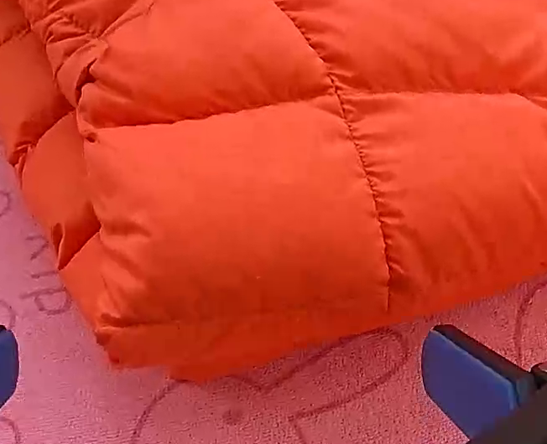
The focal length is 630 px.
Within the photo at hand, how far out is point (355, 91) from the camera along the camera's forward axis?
173mm

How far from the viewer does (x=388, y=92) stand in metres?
0.176

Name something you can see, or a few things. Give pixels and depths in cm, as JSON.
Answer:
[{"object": "folded orange jacket", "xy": [310, 66], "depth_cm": 17.1}]

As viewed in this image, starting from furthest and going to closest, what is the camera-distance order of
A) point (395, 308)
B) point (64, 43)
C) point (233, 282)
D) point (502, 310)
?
1. point (502, 310)
2. point (64, 43)
3. point (395, 308)
4. point (233, 282)

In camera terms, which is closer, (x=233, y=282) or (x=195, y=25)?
(x=233, y=282)

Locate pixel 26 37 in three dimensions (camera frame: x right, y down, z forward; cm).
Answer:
(-9.8, -7.3, 22.9)

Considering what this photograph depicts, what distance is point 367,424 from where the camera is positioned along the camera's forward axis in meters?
0.197

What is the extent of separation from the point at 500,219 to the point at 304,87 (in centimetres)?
6.6

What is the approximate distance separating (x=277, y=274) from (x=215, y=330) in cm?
2.0

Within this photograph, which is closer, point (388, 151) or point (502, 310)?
point (388, 151)

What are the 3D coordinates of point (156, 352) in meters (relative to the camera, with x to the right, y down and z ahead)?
(-0.028, 0.032, 0.147)

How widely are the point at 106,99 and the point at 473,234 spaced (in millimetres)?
106

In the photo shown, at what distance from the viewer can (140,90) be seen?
0.527 ft

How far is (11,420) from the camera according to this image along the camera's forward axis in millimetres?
195

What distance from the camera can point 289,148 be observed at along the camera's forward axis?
159 millimetres

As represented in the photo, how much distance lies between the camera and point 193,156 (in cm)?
15.2

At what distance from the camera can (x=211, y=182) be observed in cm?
14.9

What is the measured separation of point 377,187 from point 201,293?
0.176 ft
